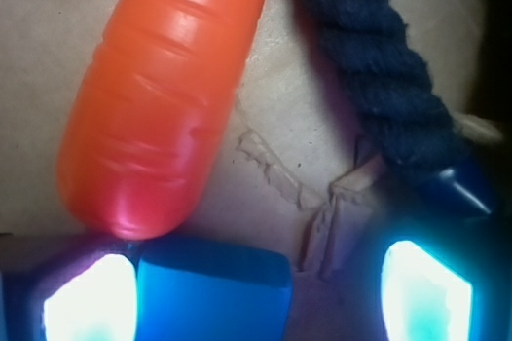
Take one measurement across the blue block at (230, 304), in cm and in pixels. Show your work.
Real size ≈ 3.5 cm
Endpoints: (139, 299), (288, 308)
Size in the image = sqrt((288 - 139)^2 + (308 - 299)^2) = 149 px
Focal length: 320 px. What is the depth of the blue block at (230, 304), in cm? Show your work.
Depth = focal length * real size / size in the image = 320 * 3.5 / 149 = 7.5 cm
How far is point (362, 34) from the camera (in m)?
0.078
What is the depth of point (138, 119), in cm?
6.5
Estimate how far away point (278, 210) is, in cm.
9.6
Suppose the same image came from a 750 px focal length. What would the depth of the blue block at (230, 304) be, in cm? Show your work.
Depth = focal length * real size / size in the image = 750 * 3.5 / 149 = 17.6 cm
